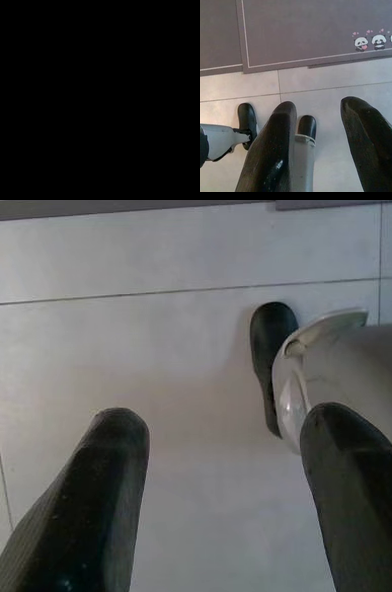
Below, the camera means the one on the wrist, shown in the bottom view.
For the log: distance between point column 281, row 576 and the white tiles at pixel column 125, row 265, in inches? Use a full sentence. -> The estimated distance from the white tiles at pixel column 125, row 265 to point column 281, row 576 is 21.3 in.
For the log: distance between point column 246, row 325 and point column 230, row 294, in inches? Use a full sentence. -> The estimated distance from point column 230, row 294 to point column 246, row 325 is 2.0 in.
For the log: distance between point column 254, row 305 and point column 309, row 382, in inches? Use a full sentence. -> The estimated distance from point column 309, row 382 to point column 254, row 305 is 13.3 in.
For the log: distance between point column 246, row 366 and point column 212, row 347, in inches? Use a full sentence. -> The estimated distance from point column 212, row 347 to point column 246, row 366 is 2.3 in.
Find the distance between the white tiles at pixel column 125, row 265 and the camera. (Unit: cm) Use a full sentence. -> The distance from the camera to the white tiles at pixel column 125, row 265 is 56.6 cm.
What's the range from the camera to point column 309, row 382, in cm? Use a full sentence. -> In camera coordinates, point column 309, row 382 has a depth of 25.8 cm.
